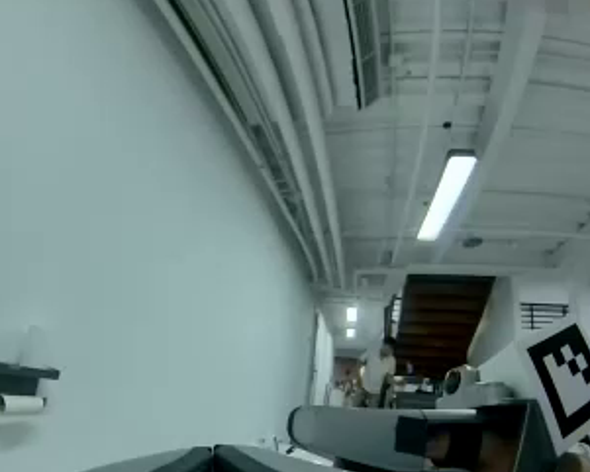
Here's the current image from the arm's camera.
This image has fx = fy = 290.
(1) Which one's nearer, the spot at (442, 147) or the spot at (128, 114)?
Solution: spot at (128, 114)
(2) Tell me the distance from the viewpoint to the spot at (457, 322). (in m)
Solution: 4.52
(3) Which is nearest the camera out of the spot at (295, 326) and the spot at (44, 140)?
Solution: spot at (44, 140)
